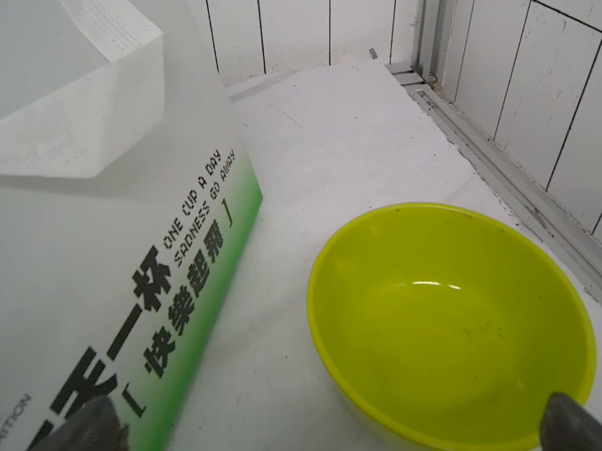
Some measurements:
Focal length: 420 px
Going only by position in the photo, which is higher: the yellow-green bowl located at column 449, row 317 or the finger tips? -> The yellow-green bowl located at column 449, row 317.
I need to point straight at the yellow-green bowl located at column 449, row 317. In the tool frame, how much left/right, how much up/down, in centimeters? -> Right: 6.2 centimeters, down: 6.8 centimeters.
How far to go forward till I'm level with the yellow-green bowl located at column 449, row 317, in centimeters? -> 10.3 centimeters.
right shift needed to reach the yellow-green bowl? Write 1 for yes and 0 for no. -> 1
